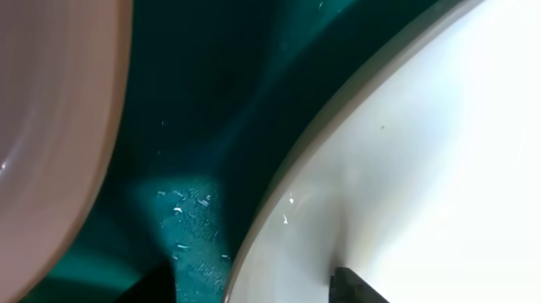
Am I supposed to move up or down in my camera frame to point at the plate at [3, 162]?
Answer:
up
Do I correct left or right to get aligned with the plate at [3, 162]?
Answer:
left
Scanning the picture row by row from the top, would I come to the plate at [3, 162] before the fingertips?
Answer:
yes
